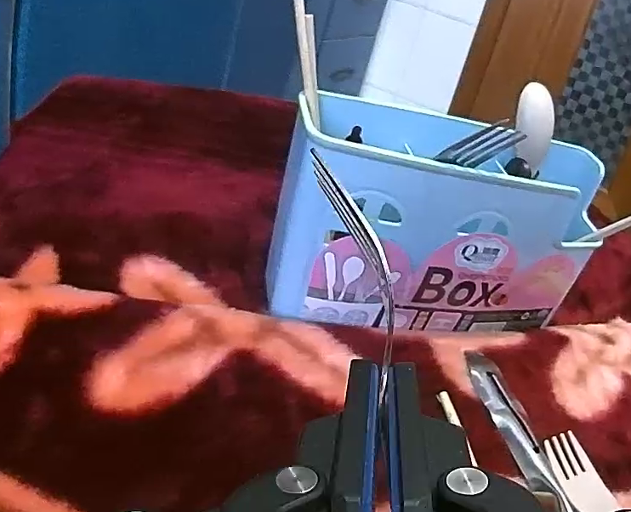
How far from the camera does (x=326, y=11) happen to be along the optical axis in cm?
117.3

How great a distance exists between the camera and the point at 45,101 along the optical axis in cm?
44.0

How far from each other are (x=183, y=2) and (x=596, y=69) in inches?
45.99

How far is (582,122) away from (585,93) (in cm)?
9.3

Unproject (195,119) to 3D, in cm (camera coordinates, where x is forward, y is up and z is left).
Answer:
(46.4, 12.4, 11.3)

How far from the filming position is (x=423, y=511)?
73mm

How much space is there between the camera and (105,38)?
0.645 metres

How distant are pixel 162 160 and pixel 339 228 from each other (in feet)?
0.654

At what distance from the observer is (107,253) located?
30.1cm

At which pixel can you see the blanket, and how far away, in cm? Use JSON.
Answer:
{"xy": [76, 202], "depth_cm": 31.8}

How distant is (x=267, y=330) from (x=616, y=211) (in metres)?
1.514

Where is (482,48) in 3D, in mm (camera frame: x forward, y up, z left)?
(1416, 616, -483)

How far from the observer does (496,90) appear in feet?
4.778

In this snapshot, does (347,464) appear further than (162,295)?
No

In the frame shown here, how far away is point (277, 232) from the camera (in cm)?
29.1

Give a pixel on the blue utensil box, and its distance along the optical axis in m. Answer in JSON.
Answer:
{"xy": [442, 245], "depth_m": 0.257}

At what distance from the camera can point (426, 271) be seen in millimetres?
267

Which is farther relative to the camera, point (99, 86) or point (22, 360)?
point (99, 86)

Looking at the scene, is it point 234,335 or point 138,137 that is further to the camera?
point 138,137

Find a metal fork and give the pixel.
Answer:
(353, 215)
